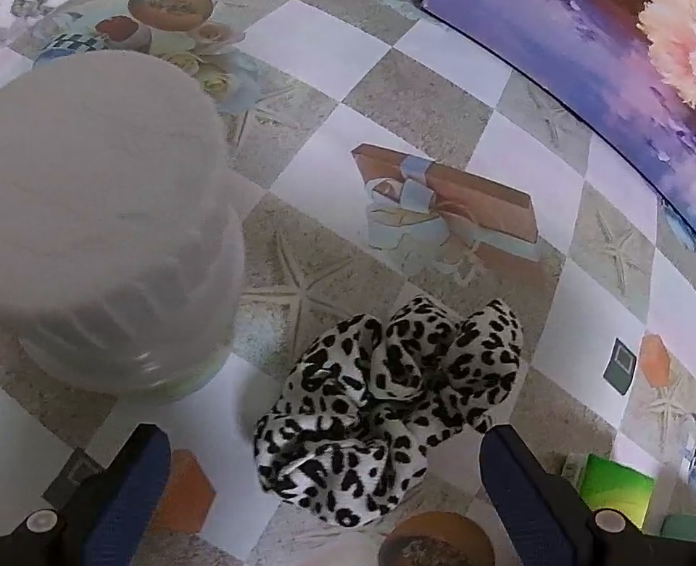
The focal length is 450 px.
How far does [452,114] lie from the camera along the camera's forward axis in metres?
0.22

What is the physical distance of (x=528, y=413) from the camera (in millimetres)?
175

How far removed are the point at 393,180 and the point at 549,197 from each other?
9.2cm

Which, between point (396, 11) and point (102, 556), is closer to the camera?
point (102, 556)

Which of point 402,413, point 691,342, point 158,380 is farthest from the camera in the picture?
point 691,342

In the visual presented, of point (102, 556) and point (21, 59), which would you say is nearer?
point (102, 556)

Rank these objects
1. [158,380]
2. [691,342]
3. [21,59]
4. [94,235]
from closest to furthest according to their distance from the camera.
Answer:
[94,235] < [158,380] < [21,59] < [691,342]

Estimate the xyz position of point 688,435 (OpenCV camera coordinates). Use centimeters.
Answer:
(20.8, 8.7, 19.9)

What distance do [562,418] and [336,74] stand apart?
198mm

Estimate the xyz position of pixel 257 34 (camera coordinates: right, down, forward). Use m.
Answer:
(-0.046, -0.134, 0.208)

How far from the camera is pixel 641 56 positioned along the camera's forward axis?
0.21m

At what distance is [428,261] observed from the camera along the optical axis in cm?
18.6

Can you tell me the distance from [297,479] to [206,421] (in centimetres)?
4.4

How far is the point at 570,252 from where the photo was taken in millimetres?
211

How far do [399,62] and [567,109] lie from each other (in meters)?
0.12

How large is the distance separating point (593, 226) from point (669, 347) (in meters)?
0.09

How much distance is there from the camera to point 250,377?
151 mm

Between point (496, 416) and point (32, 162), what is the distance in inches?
6.94

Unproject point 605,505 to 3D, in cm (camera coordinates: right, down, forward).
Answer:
(10.9, 8.9, 14.5)

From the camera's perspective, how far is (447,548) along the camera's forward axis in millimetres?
147

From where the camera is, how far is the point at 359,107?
0.21 meters

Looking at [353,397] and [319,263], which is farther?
[319,263]

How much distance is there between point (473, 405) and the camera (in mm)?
130
